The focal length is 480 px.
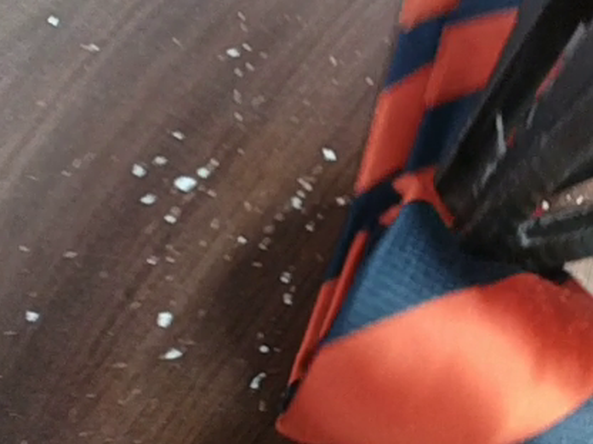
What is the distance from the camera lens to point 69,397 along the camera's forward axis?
4.72 inches

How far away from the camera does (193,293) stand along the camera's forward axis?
131 millimetres

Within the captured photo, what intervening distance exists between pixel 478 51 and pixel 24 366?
176mm

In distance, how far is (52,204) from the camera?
5.39 inches

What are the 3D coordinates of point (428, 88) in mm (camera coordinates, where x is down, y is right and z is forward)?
(-44, 43, 149)

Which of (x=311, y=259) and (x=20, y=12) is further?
(x=20, y=12)

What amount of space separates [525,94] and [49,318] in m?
0.140

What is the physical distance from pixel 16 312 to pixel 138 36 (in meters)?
0.101

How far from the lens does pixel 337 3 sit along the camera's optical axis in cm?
16.5

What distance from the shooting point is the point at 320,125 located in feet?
0.487

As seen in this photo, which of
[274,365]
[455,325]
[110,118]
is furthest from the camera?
[110,118]

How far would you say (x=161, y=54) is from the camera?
0.507 ft

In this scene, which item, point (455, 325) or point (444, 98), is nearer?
point (455, 325)

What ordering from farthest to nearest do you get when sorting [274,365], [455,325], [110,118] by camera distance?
1. [110,118]
2. [274,365]
3. [455,325]

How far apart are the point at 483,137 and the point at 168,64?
10.6 centimetres

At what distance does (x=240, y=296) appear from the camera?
5.16 inches

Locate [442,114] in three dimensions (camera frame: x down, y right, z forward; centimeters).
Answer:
(-3.4, 4.6, 14.4)

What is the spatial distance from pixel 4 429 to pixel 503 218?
0.144 m

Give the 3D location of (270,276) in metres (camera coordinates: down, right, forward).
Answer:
(0.015, -0.007, 0.133)

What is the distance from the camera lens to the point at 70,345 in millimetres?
125

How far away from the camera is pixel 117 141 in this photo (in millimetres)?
144

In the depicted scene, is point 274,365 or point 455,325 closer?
point 455,325
